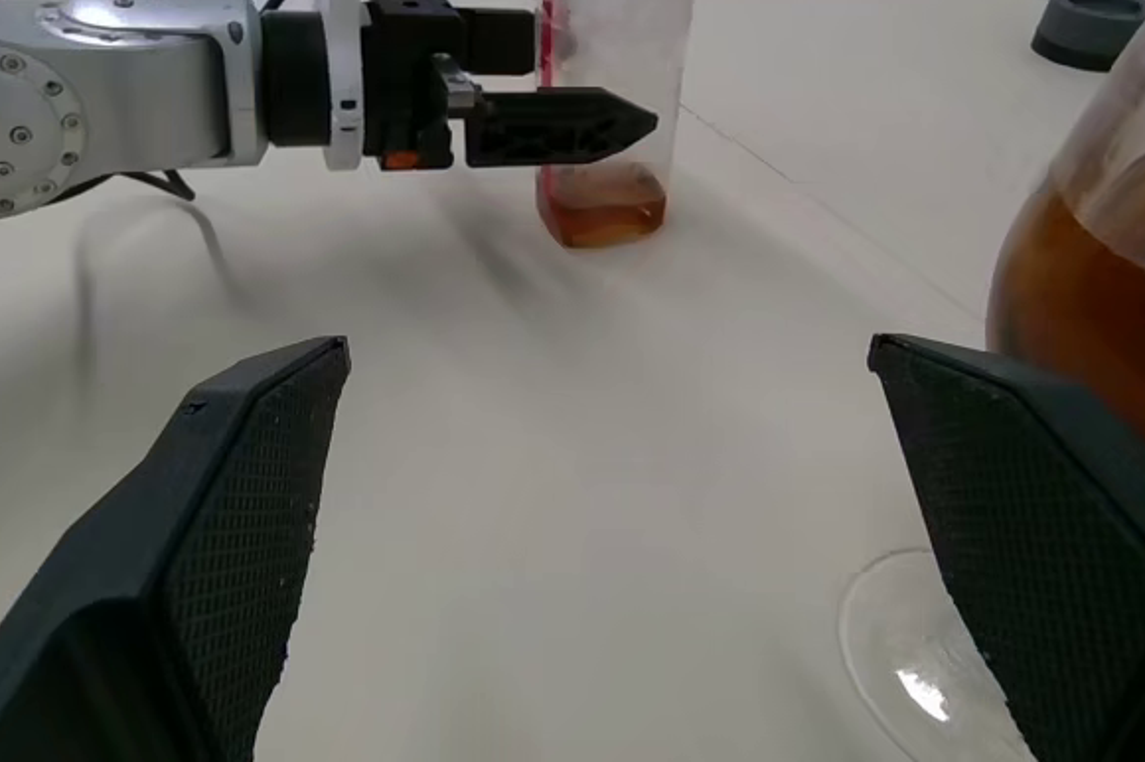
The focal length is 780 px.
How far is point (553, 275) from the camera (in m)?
0.356
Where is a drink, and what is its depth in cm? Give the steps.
Position in the image: (607, 204)
Endpoints: (540, 210), (666, 199)
Apparent size = √((666 − 540)² + (210 − 199)²) = 126 px
Physical size ≈ 5.8 cm
Distance = focal length × physical size ÷ apparent size = 780 × 5.8 ÷ 126 = 35.9 cm
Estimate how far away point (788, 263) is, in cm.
36.5
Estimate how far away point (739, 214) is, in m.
0.397
